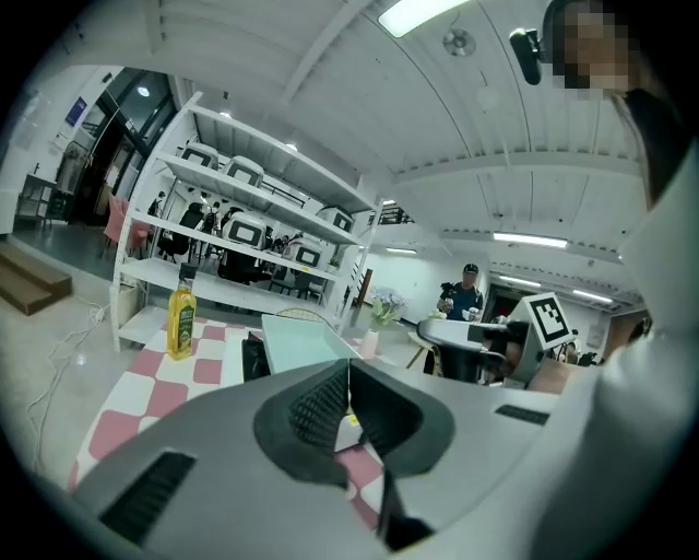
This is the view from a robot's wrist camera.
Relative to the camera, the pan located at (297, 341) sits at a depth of 1 foot.
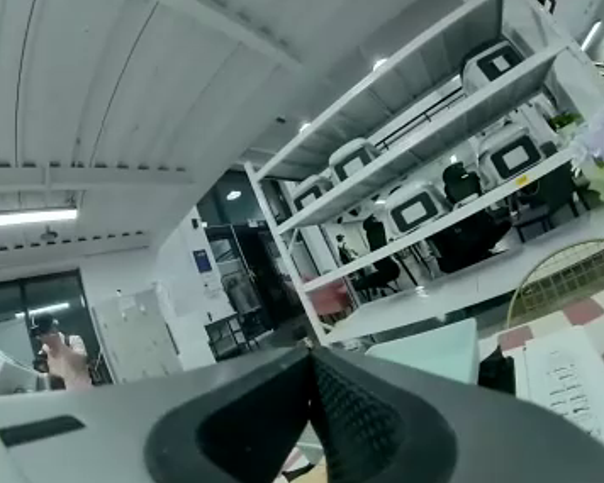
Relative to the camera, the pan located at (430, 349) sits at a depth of 1 foot.
